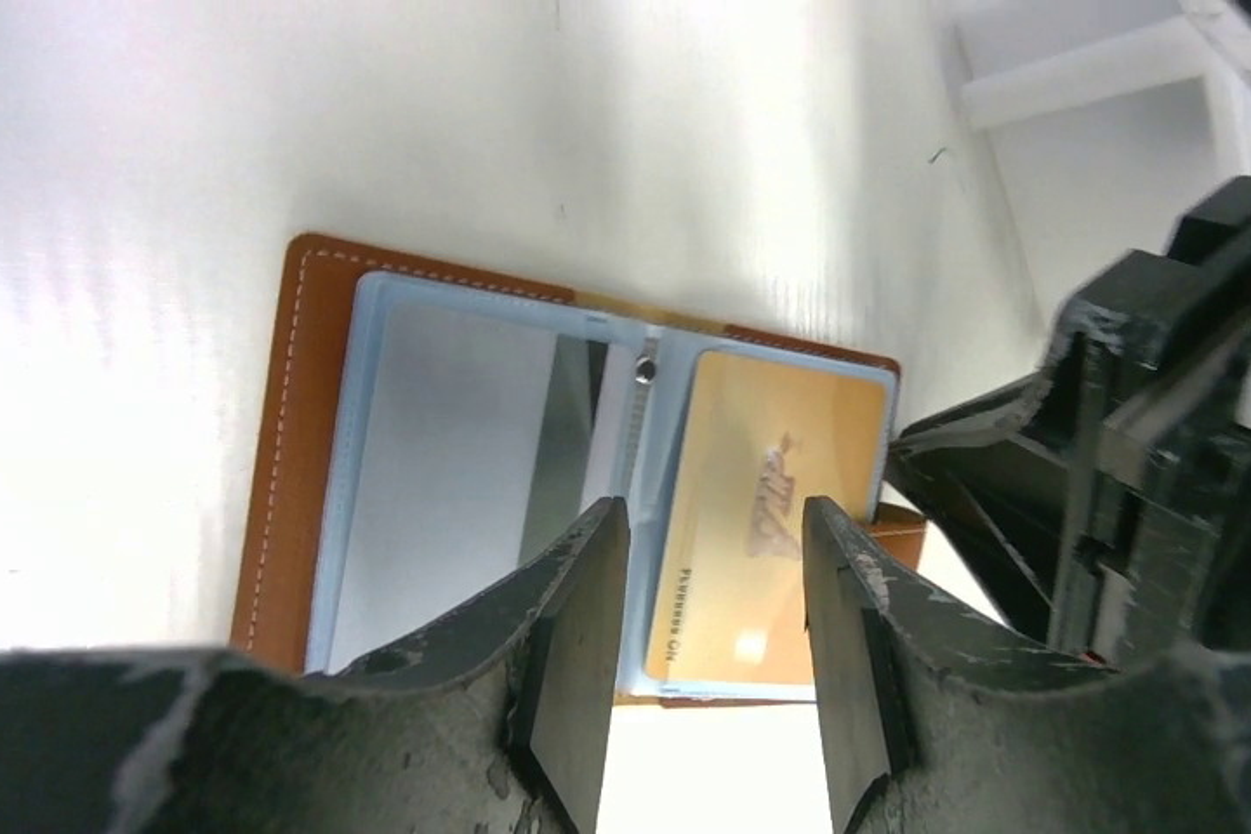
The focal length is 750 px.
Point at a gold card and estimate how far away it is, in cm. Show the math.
Position in the image: (786, 424)
Endpoints: (742, 682), (796, 367)
Size in the image = sqrt((796 - 742)^2 + (682 - 367)^2) = 320 px
Real size ≈ 8.7 cm
Depth = focal length * real size / size in the image = 750 * 8.7 / 320 = 20.4 cm
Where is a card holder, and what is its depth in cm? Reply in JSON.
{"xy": [417, 485], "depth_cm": 16.6}
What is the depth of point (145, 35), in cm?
13.3
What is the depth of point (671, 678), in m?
0.196
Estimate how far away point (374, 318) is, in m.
0.153
